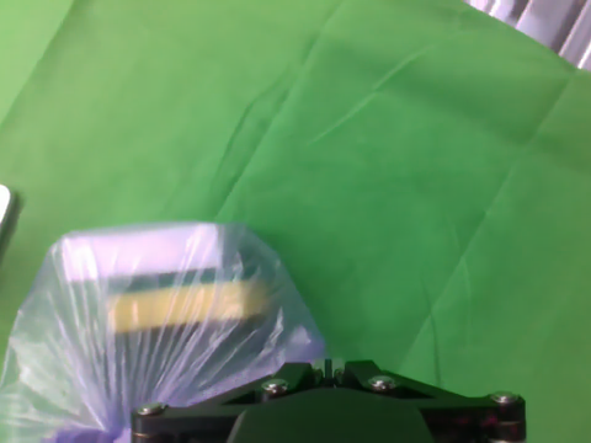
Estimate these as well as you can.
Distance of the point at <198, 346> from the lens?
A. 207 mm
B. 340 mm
B
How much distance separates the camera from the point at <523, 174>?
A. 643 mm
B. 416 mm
B
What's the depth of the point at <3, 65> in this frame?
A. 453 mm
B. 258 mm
A
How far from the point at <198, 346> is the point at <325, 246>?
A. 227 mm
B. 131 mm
B
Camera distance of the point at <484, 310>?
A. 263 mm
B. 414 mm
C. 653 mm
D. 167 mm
B
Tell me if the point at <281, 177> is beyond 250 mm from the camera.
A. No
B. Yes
B
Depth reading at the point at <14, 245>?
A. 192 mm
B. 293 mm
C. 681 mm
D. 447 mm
D
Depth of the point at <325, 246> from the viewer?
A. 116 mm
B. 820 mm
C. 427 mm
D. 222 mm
C
